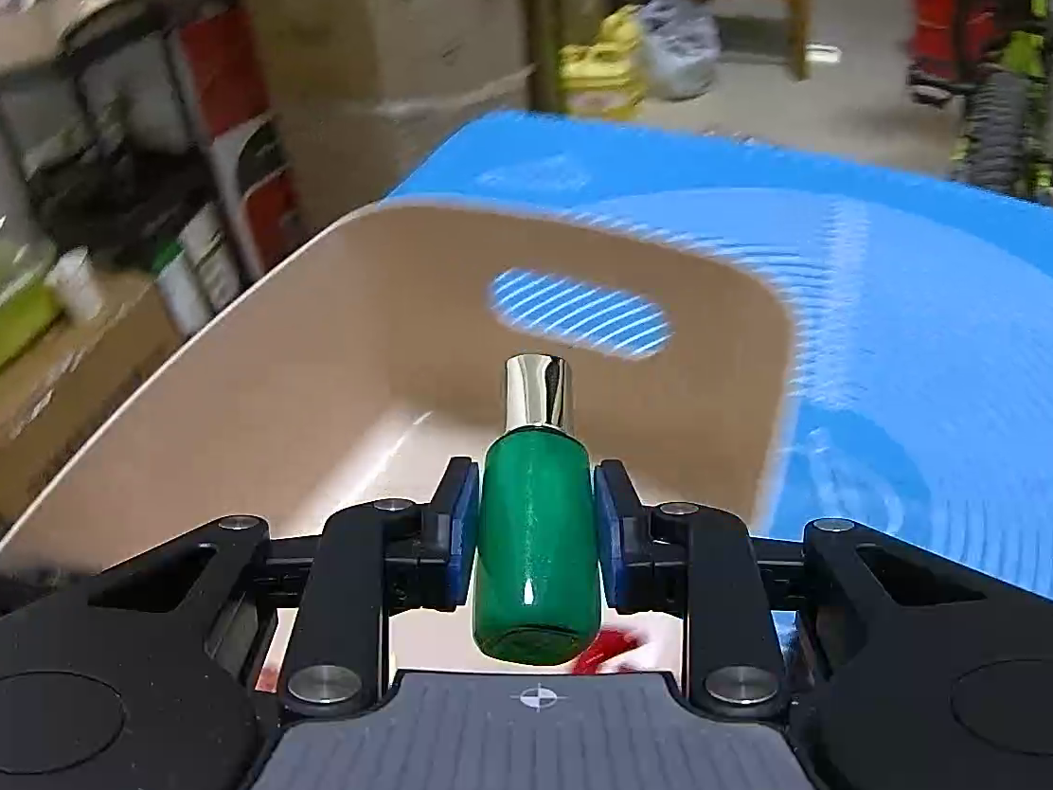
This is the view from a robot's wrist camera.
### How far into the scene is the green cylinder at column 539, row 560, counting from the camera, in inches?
Approximately 4.2 inches.

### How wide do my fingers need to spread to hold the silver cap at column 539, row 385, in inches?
Approximately 0.5 inches.

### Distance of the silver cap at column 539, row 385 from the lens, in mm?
Approximately 137 millimetres.

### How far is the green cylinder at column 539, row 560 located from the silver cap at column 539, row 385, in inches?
Approximately 1.5 inches.

